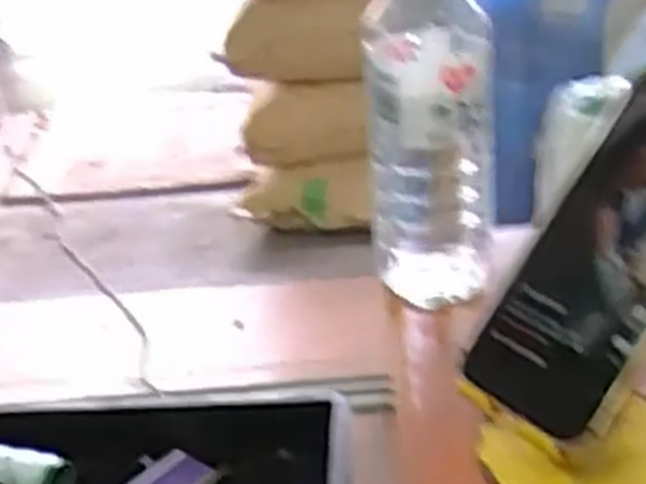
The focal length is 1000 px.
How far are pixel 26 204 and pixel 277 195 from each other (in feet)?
2.194

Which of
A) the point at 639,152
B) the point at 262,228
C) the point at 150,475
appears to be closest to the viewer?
the point at 639,152

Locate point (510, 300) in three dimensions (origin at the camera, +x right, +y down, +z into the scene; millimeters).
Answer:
(84, 26, 445)

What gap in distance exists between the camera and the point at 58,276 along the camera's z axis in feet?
6.848

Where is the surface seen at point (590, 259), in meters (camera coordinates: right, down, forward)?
(0.117, 0.008, 0.431)

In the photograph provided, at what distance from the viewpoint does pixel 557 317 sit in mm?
428

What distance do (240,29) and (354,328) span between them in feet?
2.200

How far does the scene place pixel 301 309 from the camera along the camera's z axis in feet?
6.031

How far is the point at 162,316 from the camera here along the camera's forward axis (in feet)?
6.259

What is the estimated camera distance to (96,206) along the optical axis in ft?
8.413

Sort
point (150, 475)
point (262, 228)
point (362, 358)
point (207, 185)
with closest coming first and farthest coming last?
point (150, 475) → point (362, 358) → point (262, 228) → point (207, 185)

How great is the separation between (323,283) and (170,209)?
70.0 cm

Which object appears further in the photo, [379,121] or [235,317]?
[235,317]

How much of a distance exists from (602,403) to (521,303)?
0.064 m

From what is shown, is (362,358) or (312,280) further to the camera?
(312,280)

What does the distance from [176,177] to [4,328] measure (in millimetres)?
808

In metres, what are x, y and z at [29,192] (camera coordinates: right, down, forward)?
(-0.741, -0.125, 2.571)

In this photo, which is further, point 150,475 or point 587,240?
point 150,475

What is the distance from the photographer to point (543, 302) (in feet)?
1.421

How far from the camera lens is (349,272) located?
1951mm

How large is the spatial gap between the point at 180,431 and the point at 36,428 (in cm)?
15.0

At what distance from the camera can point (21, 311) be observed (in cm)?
195.3

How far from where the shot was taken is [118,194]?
2564 mm
